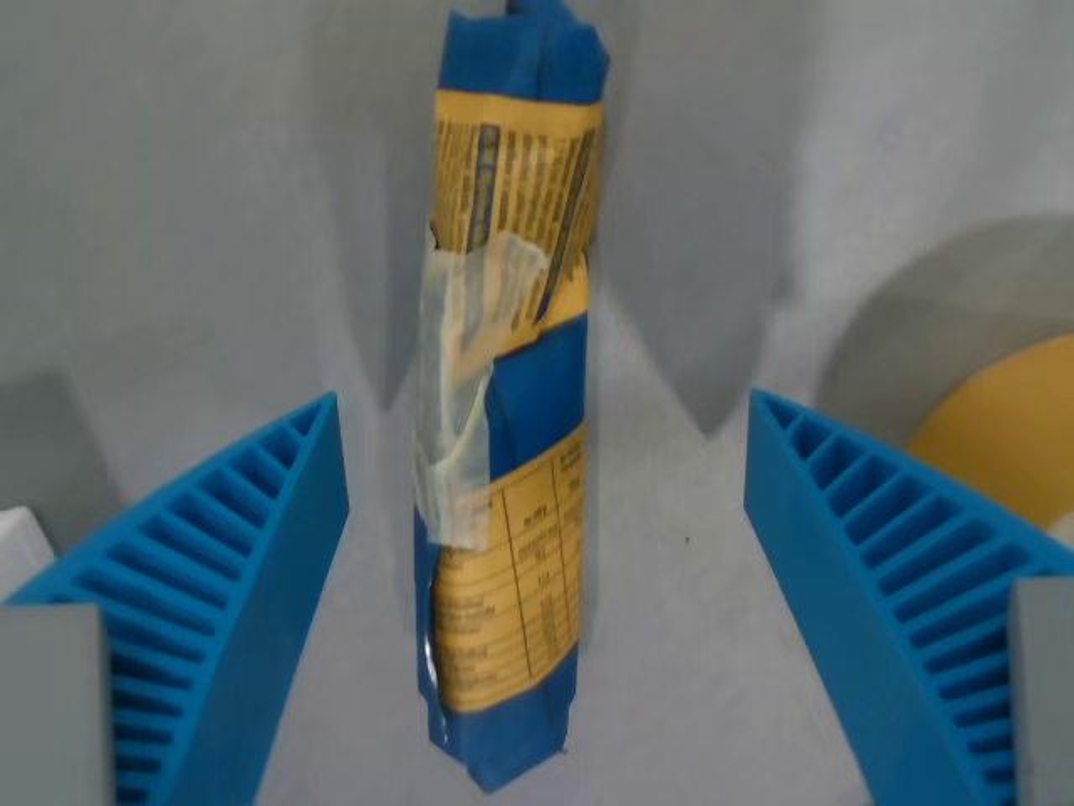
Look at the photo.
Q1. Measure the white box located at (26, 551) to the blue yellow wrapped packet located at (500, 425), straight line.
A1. It comes to 113 millimeters.

